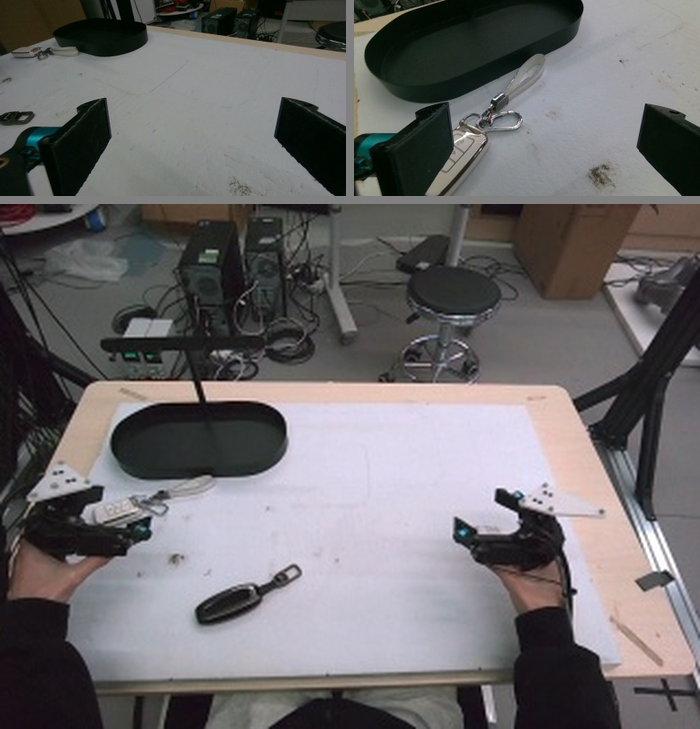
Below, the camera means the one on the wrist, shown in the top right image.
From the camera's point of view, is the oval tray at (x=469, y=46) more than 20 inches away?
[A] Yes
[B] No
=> [B]
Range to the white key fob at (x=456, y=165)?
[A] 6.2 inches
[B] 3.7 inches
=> [A]
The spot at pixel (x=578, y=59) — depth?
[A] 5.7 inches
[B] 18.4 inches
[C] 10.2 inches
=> [C]
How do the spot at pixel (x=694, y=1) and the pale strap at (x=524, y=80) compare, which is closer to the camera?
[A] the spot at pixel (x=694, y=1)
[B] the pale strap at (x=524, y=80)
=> [B]
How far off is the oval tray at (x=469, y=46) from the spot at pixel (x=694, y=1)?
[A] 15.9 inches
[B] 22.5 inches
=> [A]
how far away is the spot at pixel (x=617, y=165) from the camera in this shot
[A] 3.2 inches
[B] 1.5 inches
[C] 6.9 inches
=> [C]
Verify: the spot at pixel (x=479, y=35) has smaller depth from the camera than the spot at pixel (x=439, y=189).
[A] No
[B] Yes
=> [A]
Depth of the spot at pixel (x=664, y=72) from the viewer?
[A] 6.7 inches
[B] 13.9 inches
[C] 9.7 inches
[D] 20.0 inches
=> [C]
